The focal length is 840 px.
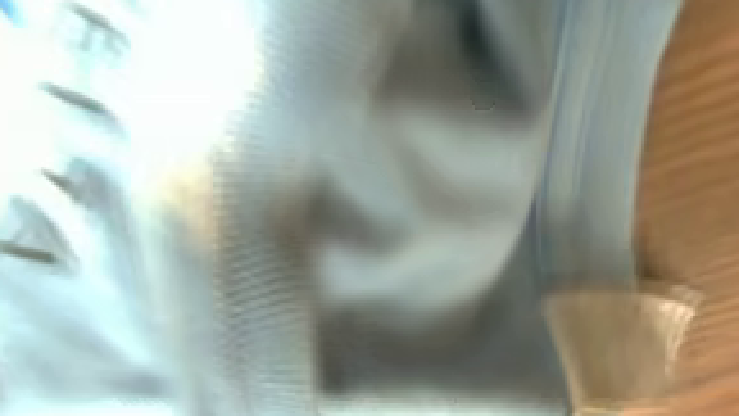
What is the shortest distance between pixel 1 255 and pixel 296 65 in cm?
8.8

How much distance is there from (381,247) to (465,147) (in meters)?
0.026

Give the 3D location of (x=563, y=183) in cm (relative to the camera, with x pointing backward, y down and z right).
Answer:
(-18.1, -0.5, 4.2)

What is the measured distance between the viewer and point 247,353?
159mm

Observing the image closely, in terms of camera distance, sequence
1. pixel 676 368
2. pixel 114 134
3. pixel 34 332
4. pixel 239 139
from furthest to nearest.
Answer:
pixel 676 368
pixel 34 332
pixel 114 134
pixel 239 139

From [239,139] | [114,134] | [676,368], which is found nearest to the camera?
[239,139]

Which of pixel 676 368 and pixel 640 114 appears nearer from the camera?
pixel 640 114

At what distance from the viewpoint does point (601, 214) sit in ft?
0.618

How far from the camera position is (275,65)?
149mm

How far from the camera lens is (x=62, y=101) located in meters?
0.174

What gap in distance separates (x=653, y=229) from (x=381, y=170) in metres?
0.078

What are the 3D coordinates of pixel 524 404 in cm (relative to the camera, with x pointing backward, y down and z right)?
(-17.7, 4.2, 3.3)

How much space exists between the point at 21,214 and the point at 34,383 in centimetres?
4.1

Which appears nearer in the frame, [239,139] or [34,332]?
[239,139]

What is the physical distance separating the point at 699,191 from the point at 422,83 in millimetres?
77

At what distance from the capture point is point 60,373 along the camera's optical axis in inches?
7.52

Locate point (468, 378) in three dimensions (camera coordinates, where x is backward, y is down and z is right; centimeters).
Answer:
(-17.1, 3.5, 2.0)

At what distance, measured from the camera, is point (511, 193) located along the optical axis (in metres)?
0.172

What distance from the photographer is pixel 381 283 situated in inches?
6.47

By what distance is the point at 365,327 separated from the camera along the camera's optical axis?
165 mm

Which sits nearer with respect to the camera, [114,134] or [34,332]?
[114,134]

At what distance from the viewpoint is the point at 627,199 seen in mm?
190

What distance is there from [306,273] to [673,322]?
10.1 centimetres
